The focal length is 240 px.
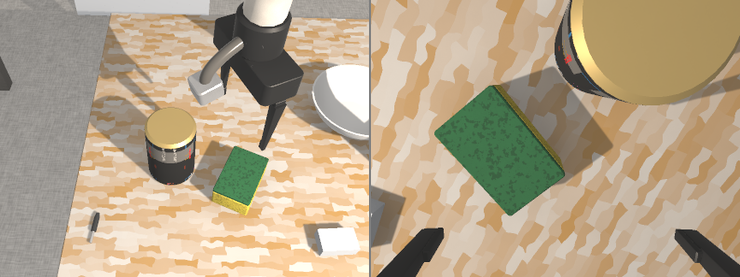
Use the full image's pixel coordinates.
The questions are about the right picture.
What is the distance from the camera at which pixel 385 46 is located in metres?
0.193

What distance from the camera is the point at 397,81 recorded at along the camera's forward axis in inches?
7.88

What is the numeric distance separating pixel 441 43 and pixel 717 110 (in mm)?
246

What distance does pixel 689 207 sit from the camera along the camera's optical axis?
24.7 cm

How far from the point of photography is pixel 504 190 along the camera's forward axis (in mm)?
188

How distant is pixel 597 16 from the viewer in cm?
9.8

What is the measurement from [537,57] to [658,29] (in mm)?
121

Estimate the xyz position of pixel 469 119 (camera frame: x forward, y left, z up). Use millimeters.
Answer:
(174, 63, 14)

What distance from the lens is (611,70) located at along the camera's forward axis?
0.103 m

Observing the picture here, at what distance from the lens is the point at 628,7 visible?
98mm

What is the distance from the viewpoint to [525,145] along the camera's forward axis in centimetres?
18.1

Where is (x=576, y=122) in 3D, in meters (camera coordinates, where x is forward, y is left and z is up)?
(0.220, -0.018, 0.014)
